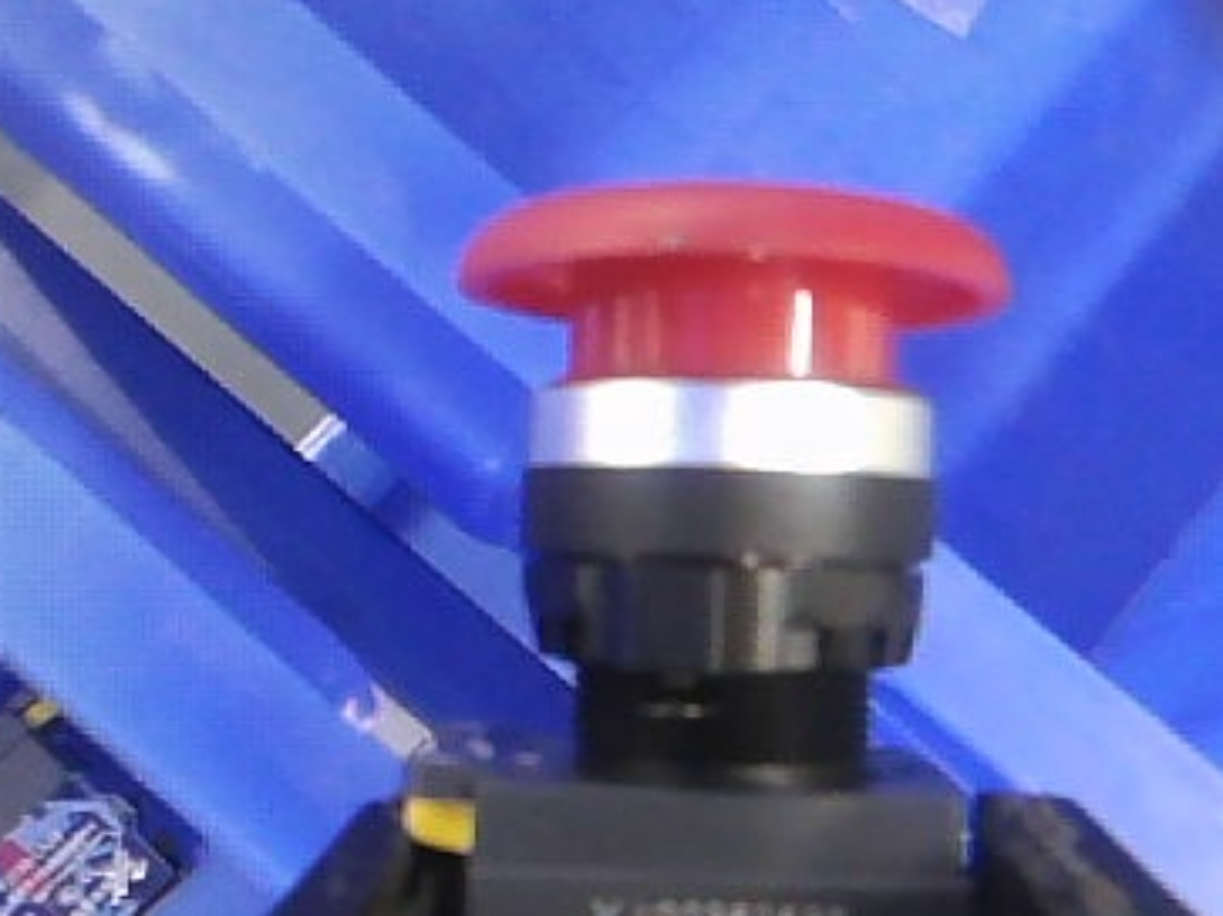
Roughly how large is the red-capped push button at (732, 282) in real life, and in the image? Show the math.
Physical span ~ 3.5 cm
Edge pixels: (459, 276), (1008, 289)
Span in the image = sqrt((1008 - 459)**2 + (289 - 276)**2) = 549 px
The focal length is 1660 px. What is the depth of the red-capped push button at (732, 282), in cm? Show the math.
Depth = focal length * physical span / span in the image = 1660 * 3.5 / 549 = 10.6 cm
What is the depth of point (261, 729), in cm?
15.4
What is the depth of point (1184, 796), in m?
0.169
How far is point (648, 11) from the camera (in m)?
0.362
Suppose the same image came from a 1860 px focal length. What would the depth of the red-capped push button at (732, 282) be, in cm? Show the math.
Depth = focal length * physical span / span in the image = 1860 * 3.5 / 549 = 11.9 cm
